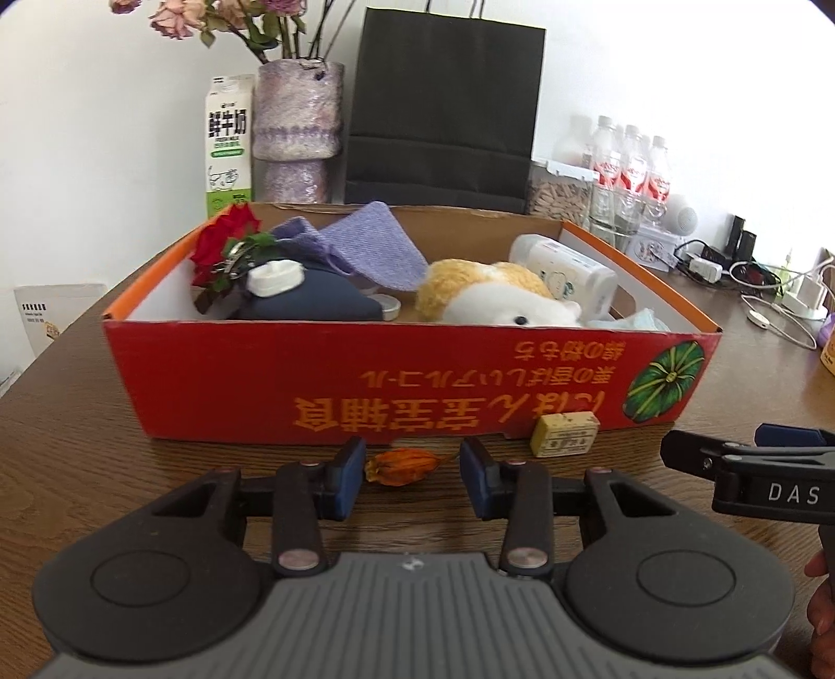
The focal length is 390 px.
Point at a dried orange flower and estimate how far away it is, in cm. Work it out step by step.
Location: (404, 465)
Edges: (410, 448), (410, 483)
Apparent span = 483 − 448 = 35 px
Actual span ≈ 1.5 cm
Distance = focal length × actual span / apparent span = 390 × 1.5 / 35 = 16.7 cm
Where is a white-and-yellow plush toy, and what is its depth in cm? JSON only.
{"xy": [459, 291], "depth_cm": 21.8}
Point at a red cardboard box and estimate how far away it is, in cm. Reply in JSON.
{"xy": [198, 378], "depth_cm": 14.8}
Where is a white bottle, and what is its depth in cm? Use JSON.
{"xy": [572, 277], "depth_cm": 26.6}
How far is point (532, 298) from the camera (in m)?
0.199
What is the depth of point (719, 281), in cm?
56.0
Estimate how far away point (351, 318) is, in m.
0.185
